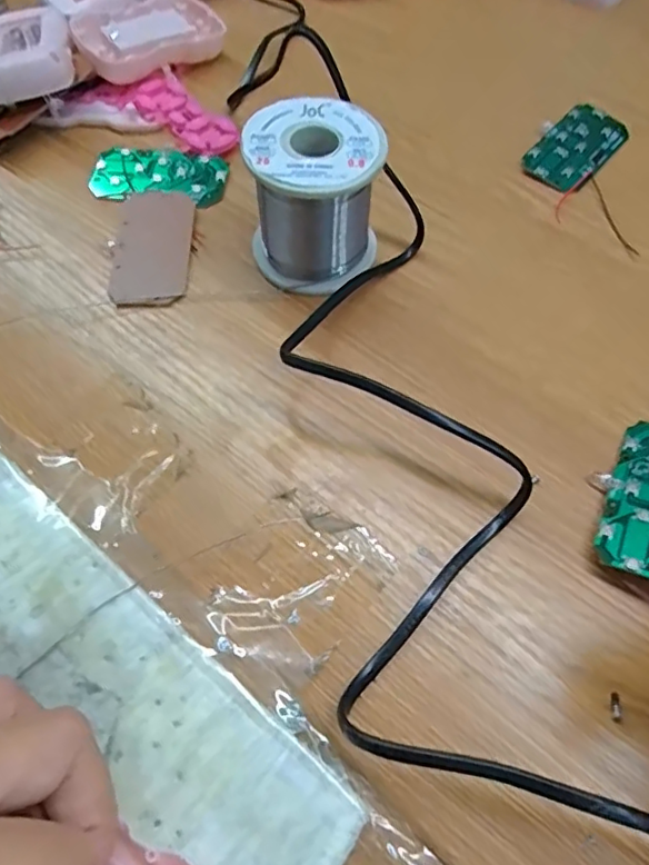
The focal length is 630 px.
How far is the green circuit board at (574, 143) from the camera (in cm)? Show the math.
Edge pixels: (607, 114), (541, 182)
Real size ≈ 5.5 cm
Size in pixels = √((607 - 541)² + (182 - 114)²) = 95 px
Depth = focal length · real size / size in pixels = 630 · 5.5 / 95 = 36.5 cm
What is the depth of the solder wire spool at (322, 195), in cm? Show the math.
Edge pixels: (313, 97), (313, 294)
Real size ≈ 9.3 cm
Size in pixels = 294 - 97 = 197 px
Depth = focal length · real size / size in pixels = 630 · 9.3 / 197 = 29.7 cm
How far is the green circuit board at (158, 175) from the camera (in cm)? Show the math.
Edge pixels: (91, 169), (227, 181)
Real size ≈ 7.6 cm
Size in pixels = √((227 - 91)² + (181 - 169)²) = 137 px
Depth = focal length · real size / size in pixels = 630 · 7.6 / 137 = 34.9 cm
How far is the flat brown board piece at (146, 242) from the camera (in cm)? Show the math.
Edge pixels: (151, 191), (151, 305)
Real size ≈ 5.8 cm
Size in pixels = 305 - 191 = 114 px
Depth = focal length · real size / size in pixels = 630 · 5.8 / 114 = 32.1 cm
